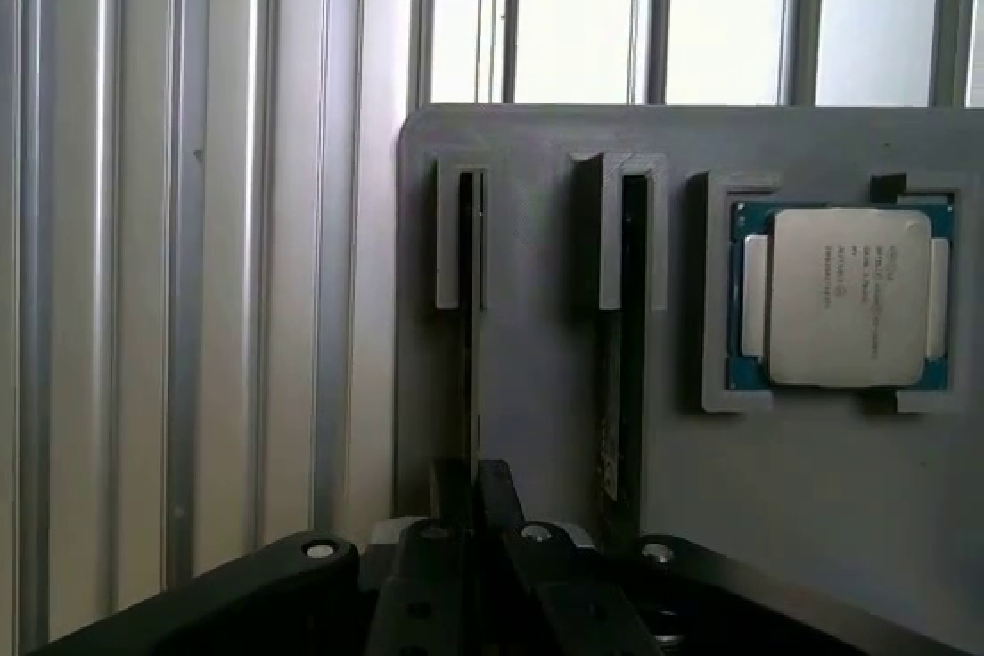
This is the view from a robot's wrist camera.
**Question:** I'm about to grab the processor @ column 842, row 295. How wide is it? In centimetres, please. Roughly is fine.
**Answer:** 5 centimetres

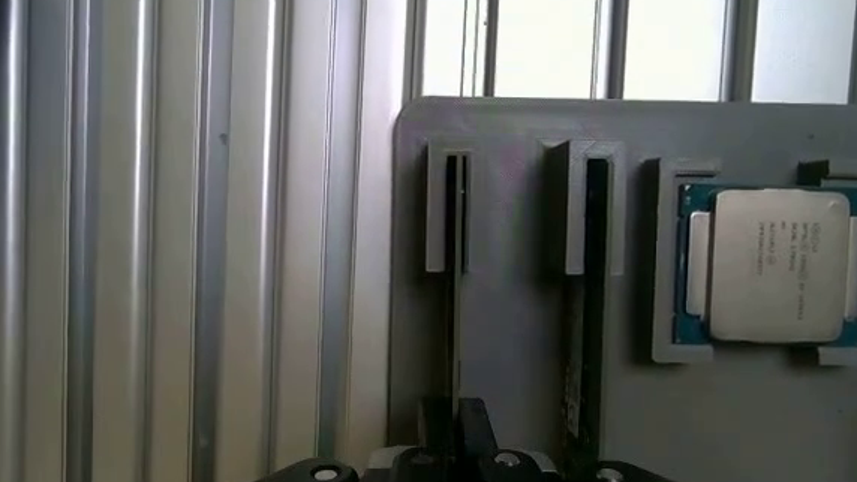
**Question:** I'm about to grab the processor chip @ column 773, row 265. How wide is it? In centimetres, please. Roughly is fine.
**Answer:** 4 centimetres

